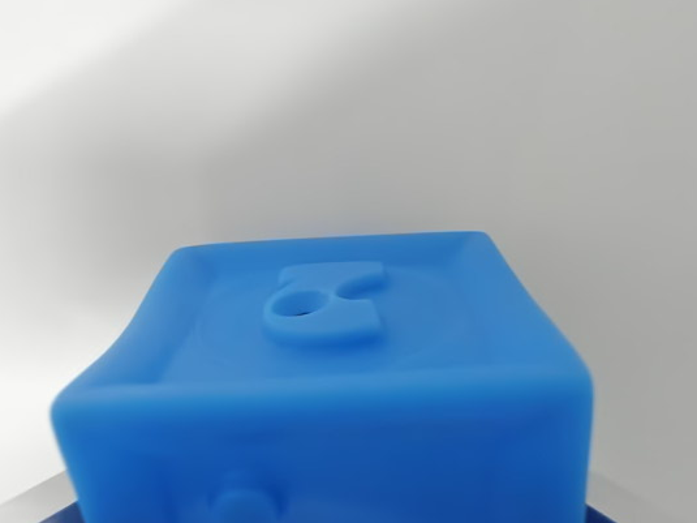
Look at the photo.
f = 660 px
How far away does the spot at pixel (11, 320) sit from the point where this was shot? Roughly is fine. 14 cm
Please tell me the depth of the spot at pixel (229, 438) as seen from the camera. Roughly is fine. 7 cm
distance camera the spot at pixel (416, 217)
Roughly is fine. 13 cm
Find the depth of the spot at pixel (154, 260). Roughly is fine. 14 cm
